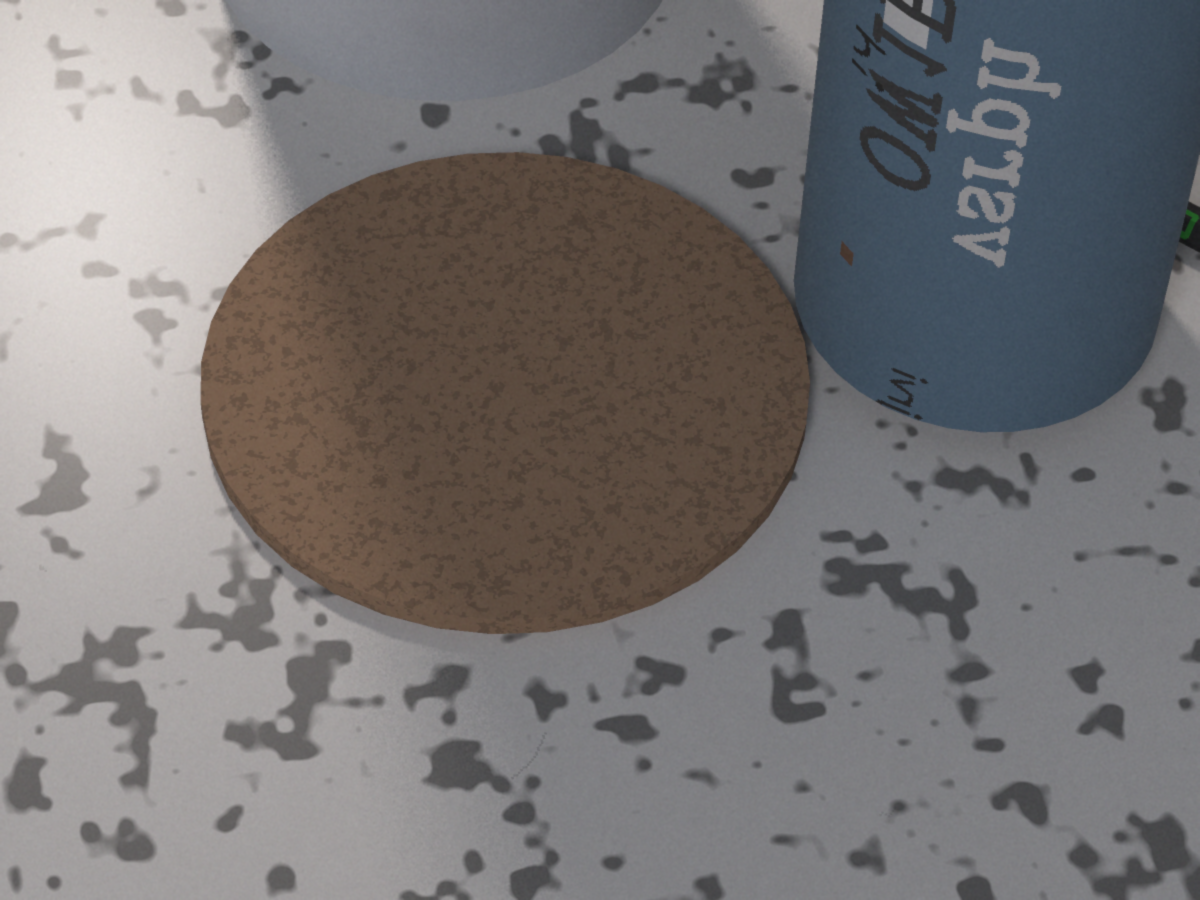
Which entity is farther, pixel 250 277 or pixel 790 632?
pixel 250 277

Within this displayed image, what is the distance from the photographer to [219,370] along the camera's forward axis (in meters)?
0.53

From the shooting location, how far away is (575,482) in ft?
1.71

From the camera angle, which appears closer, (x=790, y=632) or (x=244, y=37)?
(x=790, y=632)

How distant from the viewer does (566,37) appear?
57.7 centimetres

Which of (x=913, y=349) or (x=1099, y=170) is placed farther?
(x=913, y=349)

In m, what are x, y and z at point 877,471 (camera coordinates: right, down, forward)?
(0.045, 0.004, 0.530)

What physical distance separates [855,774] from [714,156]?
0.13 metres

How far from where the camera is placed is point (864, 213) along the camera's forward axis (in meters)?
0.50

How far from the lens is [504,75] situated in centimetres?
57.7

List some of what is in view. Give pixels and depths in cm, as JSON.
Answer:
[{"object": "coaster", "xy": [504, 392], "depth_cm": 53.3}]

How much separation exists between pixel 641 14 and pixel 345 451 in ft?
0.37

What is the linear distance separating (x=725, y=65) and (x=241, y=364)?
11.2 cm

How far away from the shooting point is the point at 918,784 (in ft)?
1.61

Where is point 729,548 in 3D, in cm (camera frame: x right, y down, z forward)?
(2.1, 1.6, 51.6)

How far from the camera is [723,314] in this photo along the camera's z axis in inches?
21.44

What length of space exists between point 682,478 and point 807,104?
92 mm

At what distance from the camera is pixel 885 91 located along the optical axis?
0.48 m
